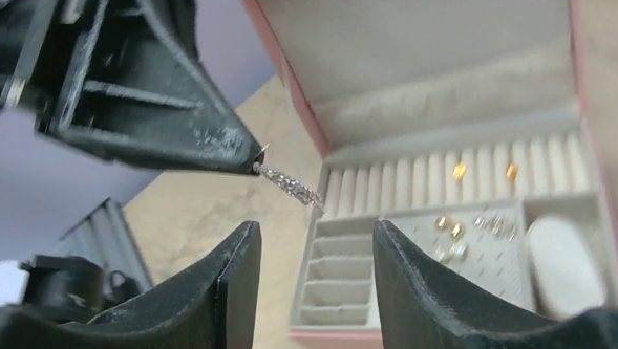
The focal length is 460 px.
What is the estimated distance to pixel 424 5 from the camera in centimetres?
33.6

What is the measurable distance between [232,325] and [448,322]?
0.166ft

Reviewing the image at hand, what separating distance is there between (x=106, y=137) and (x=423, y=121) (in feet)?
0.914

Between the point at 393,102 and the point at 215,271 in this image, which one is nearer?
the point at 215,271

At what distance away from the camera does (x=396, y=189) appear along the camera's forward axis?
0.398 m

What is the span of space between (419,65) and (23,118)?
52.8 centimetres

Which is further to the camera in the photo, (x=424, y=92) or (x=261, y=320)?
(x=261, y=320)

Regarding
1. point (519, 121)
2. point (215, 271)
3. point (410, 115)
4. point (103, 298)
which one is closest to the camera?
point (215, 271)

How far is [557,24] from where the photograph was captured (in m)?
0.321

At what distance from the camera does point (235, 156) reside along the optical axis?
188 mm

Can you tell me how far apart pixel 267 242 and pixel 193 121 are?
34.5 cm

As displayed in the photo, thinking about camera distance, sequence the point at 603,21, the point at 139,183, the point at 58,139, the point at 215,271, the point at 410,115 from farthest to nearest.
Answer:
the point at 139,183
the point at 603,21
the point at 410,115
the point at 58,139
the point at 215,271

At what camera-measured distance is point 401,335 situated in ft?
0.323

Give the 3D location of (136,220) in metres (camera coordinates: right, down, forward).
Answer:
(-0.250, 0.067, 0.668)

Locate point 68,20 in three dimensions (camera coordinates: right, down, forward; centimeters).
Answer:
(-10.4, -6.7, 20.0)

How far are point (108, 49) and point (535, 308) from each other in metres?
0.282

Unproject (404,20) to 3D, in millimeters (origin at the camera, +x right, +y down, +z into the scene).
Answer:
(73, -118, 348)

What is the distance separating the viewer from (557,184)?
1.082ft

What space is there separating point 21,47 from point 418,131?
0.991ft

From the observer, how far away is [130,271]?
1.962 feet

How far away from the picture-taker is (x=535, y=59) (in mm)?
341

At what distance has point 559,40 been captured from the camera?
1.076ft

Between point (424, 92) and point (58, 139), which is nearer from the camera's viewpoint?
point (58, 139)
